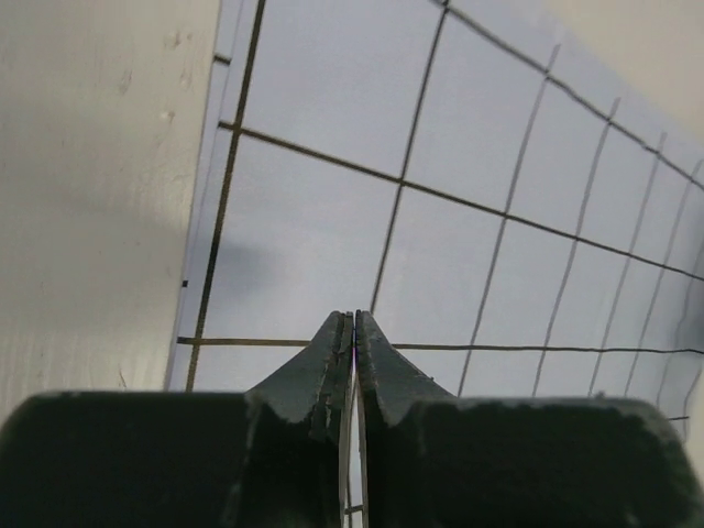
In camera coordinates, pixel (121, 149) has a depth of 14.2 cm.
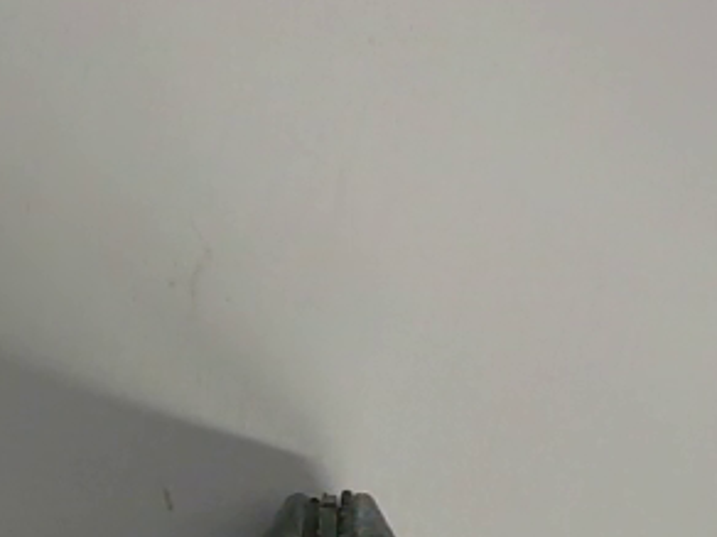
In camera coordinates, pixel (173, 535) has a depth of 13.7 cm.
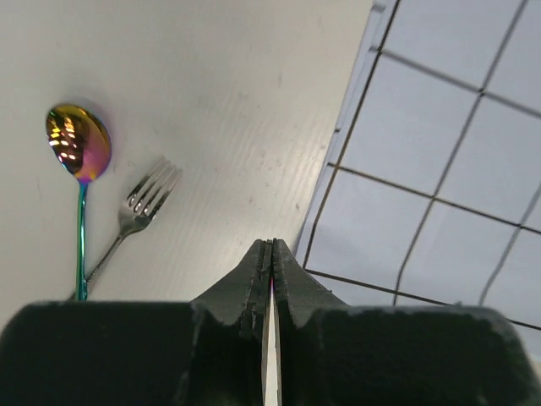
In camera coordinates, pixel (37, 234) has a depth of 23.9 cm.
